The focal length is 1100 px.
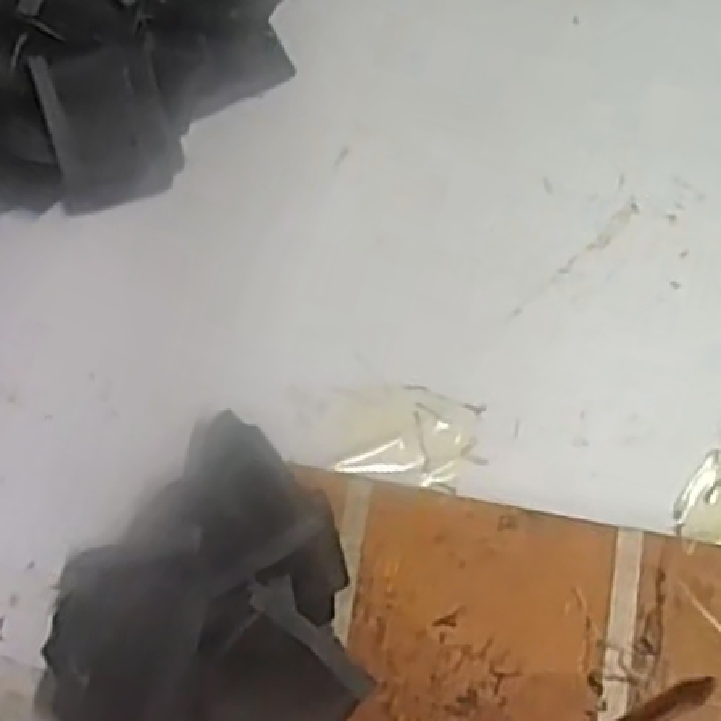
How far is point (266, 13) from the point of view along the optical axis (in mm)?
497

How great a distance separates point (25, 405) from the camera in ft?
1.484

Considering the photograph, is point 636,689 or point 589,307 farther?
point 589,307

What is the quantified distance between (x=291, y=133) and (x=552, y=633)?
240 millimetres

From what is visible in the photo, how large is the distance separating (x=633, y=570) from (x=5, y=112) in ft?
1.013

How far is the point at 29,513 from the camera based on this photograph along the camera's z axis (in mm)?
433

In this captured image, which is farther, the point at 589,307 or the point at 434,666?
the point at 589,307

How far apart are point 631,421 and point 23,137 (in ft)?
0.901

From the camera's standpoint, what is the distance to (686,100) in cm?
49.6

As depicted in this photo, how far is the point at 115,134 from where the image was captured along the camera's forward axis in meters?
0.463

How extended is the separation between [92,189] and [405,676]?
235mm

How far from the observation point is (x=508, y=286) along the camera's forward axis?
462 mm

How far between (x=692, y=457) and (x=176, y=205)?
23.9 cm

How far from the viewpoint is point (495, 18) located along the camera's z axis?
51.5cm

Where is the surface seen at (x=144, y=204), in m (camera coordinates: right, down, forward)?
(-0.094, -0.068, 0.475)

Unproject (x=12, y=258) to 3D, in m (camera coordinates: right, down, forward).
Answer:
(-0.151, -0.044, 0.475)

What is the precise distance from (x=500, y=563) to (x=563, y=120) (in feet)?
0.675

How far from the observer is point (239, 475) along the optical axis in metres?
0.406

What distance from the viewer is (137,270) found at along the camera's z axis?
472 millimetres

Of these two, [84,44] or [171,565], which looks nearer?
[171,565]

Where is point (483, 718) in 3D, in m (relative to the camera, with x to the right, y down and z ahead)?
(0.043, 0.124, 0.390)
